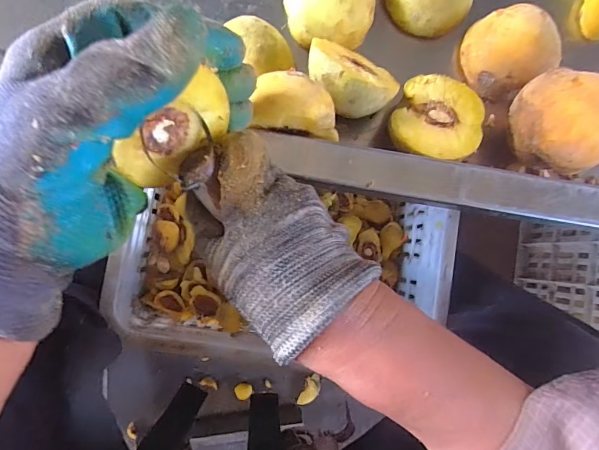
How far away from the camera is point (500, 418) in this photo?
181 millimetres

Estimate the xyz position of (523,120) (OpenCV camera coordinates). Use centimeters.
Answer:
(14.8, -6.8, 26.0)

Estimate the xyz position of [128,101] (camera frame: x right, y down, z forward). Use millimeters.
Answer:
(-59, -43, 137)

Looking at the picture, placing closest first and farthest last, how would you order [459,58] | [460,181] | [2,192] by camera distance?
[2,192]
[460,181]
[459,58]

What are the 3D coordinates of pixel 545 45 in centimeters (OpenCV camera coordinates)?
(16.8, -12.3, 27.0)

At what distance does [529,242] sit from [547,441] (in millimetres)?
596

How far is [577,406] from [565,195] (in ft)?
0.415

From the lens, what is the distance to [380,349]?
18.1 cm

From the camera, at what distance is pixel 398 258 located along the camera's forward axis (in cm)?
54.5

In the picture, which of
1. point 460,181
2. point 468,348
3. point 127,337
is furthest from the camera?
point 127,337

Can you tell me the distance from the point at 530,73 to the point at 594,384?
19.9 centimetres

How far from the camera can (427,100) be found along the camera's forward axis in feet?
0.878

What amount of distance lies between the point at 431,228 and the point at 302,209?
30.8 centimetres

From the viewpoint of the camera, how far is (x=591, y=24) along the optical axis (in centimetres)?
30.9

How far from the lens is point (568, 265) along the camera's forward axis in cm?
59.8

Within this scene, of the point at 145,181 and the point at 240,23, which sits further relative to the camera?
the point at 240,23

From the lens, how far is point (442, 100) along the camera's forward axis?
0.881 feet

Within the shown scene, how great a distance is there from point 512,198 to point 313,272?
0.149 metres

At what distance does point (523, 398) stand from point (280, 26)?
28.6cm

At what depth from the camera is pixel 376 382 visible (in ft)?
0.590

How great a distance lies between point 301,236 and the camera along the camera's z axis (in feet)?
0.609

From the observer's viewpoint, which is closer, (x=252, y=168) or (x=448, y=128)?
(x=252, y=168)
